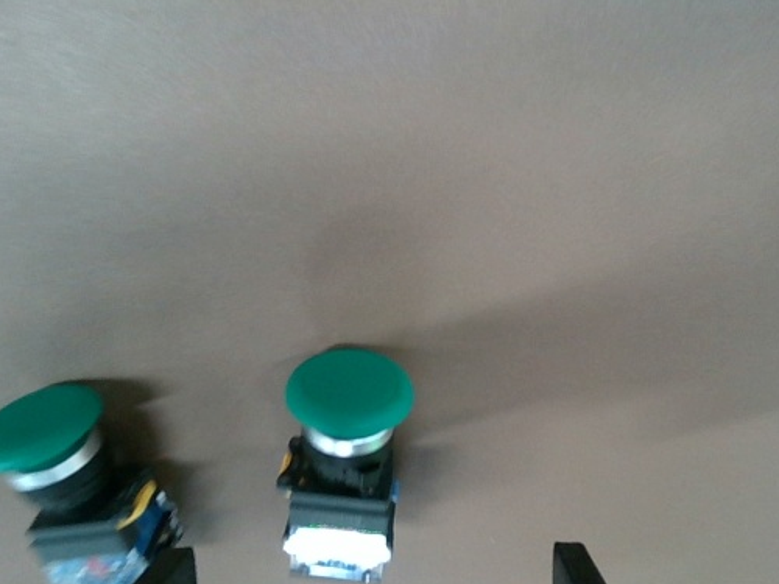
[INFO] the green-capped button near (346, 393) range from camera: 18 cm
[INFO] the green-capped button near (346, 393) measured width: 4 cm
